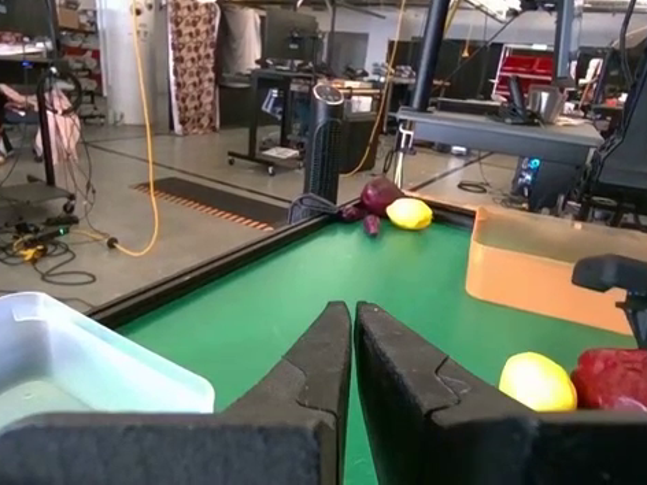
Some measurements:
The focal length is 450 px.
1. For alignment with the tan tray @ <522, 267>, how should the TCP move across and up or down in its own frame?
0.225m to the right; 0.140m down
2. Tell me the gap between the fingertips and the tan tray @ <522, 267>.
0.448m
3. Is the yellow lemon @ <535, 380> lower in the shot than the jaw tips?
yep
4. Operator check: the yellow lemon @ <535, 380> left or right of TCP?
right
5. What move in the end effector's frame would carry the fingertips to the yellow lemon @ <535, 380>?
0.146m to the right; 0.141m down; 0.163m forward
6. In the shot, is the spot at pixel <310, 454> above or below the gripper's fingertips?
below
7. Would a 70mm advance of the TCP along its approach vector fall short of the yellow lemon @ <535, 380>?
yep
